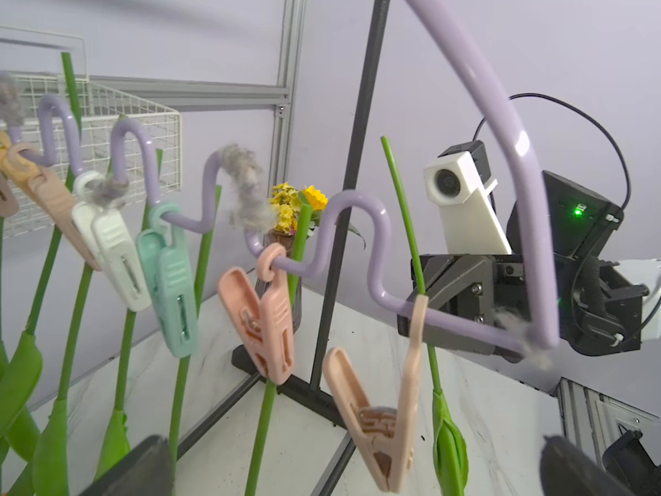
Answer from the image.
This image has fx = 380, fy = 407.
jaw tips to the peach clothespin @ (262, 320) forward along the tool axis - 59 millimetres
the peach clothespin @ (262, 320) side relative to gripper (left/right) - Left
